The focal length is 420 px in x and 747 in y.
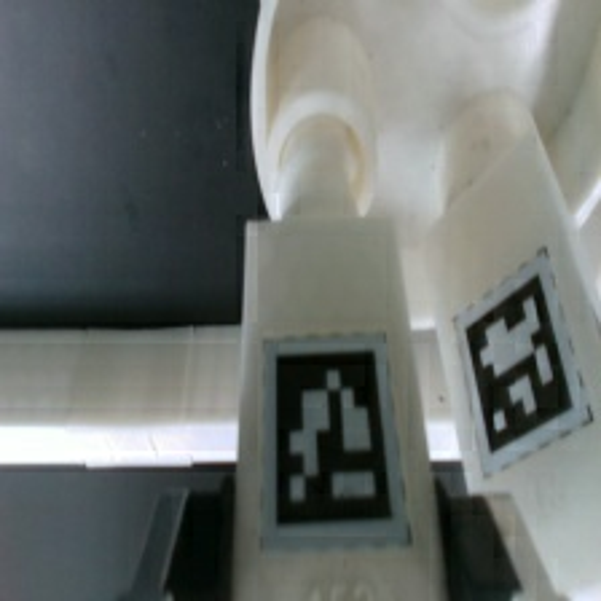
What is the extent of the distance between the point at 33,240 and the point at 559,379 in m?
0.196

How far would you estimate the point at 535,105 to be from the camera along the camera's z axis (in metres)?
0.140

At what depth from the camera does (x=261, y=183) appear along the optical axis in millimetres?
103

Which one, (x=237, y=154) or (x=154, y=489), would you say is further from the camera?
(x=154, y=489)

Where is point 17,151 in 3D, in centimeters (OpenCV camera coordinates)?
(-10.9, -3.1, 16.1)

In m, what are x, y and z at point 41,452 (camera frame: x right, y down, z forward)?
(-0.123, 0.041, 0.199)

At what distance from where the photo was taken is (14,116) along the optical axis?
0.505 ft

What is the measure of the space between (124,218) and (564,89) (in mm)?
164

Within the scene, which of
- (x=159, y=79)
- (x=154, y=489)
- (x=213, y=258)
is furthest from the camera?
(x=154, y=489)

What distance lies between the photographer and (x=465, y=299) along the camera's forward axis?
123 mm

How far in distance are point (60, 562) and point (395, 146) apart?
13.26 inches

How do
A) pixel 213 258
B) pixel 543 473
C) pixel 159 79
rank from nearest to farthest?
1. pixel 543 473
2. pixel 159 79
3. pixel 213 258

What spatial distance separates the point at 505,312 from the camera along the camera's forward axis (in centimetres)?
11.5

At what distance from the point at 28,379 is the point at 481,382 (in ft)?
0.649

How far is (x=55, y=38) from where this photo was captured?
0.140 meters

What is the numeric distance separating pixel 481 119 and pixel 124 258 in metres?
0.147

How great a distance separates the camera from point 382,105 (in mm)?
143

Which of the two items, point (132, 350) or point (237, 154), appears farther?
point (132, 350)

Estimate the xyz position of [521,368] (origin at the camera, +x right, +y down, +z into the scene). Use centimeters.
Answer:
(5.6, 1.1, 11.0)

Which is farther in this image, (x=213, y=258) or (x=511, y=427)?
(x=213, y=258)

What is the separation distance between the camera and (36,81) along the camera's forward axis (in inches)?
5.80

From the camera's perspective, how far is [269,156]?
10.4 cm

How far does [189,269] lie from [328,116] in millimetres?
102
